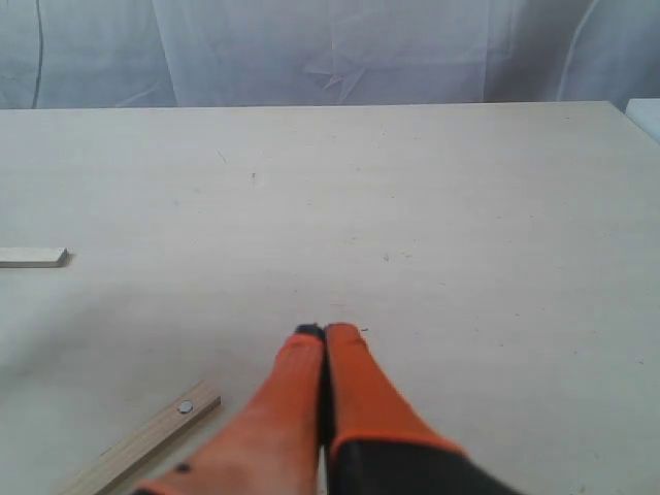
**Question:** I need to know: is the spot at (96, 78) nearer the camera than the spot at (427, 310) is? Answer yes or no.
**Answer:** No.

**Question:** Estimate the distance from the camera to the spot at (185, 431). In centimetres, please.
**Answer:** 29.4 centimeters.

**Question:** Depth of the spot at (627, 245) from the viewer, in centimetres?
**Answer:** 41.8 centimeters.

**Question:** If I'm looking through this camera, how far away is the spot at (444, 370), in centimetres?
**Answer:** 32.3 centimeters.

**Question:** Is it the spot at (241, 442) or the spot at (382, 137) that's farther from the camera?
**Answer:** The spot at (382, 137).

